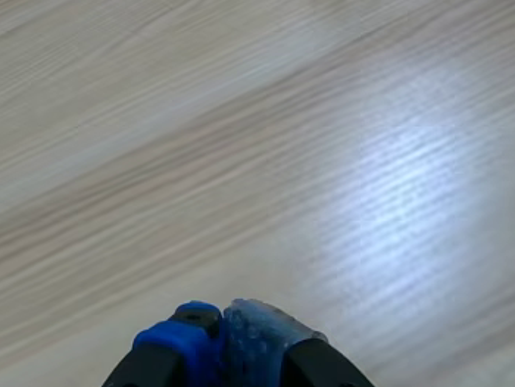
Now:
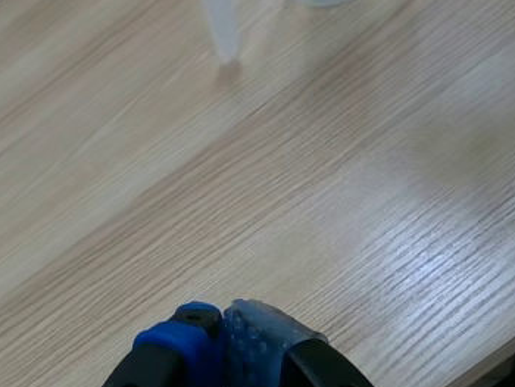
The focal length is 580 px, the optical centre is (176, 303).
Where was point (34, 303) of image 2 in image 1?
[59, 222]
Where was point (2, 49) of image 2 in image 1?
out of view
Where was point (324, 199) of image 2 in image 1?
[458, 158]
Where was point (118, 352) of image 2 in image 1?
[174, 303]
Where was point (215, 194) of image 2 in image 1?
[312, 127]
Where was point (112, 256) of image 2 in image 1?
[169, 181]
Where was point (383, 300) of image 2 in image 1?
out of view
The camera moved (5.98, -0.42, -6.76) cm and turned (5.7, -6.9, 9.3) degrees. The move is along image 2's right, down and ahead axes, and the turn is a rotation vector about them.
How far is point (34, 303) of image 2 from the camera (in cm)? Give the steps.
In image 1: (59, 222)
Lens distortion: small
Without the rotation = (59, 222) rotated by (-5.7, 6.9, -9.3) degrees = (124, 295)
Shift in x = 124 - 34 = 90 px
Pixels from centre = 124 - 176 = -52 px
Depth = (focal length * move right - pixels from centre * move ahead) / shift = (580 * 5.98 - (-52) * (-6.76)) / 90 = (3468.4 - 351.52) / 90 = 3116.88 / 90 = 34.6 cm
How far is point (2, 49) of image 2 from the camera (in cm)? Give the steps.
In image 1: out of view, so can't triangulate
Estimated depth ≈ 53.9 cm
